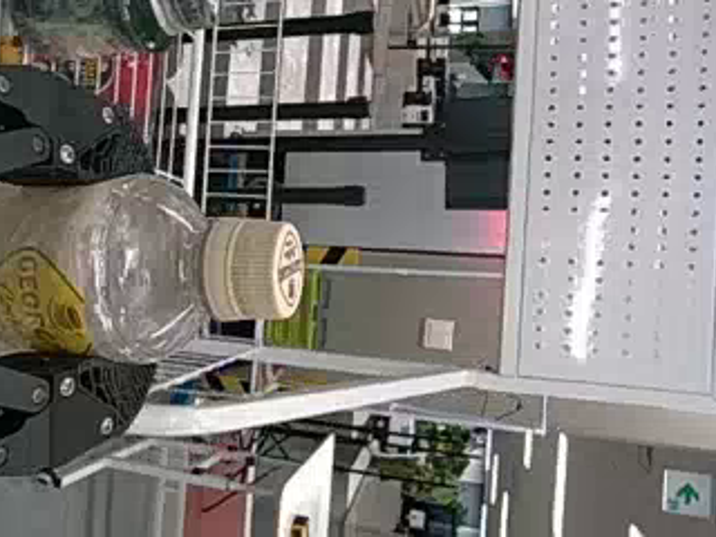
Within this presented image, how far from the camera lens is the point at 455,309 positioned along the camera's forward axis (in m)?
2.086

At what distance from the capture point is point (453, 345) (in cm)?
208.0

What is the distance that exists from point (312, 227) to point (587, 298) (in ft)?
6.162

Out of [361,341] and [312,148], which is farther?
[361,341]

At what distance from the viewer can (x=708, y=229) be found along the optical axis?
44.5 centimetres

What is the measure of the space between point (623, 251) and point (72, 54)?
0.477 m

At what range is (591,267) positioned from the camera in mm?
458

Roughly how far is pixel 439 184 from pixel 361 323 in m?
0.707

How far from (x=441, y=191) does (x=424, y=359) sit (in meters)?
0.738

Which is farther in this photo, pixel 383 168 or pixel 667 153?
pixel 383 168

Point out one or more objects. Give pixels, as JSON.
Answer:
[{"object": "clear bottle", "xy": [146, 262]}]

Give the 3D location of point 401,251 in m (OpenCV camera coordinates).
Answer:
(0.190, -0.075, 2.197)

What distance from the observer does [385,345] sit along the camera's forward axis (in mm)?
2137

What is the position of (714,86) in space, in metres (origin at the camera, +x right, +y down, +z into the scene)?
(0.319, -0.164, 0.455)

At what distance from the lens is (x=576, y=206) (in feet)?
1.512

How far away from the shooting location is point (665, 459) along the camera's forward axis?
8.689 ft

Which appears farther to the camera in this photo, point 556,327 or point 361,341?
point 361,341

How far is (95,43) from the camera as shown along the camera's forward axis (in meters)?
0.309
